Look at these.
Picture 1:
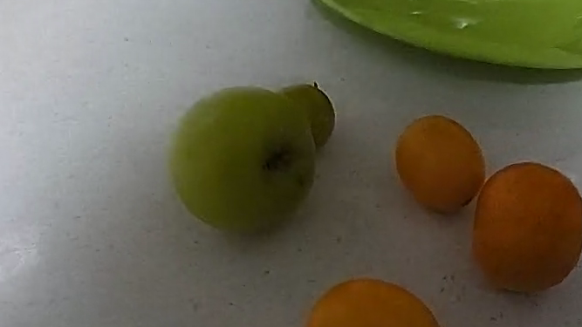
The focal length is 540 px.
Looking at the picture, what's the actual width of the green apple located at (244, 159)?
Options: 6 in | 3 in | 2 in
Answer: 2 in
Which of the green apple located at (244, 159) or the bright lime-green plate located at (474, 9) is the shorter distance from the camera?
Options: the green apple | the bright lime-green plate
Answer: the green apple
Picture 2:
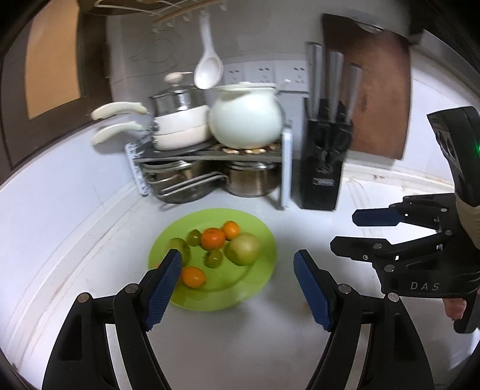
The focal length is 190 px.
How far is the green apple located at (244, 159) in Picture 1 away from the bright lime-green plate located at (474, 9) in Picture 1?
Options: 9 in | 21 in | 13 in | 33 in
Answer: 9 in
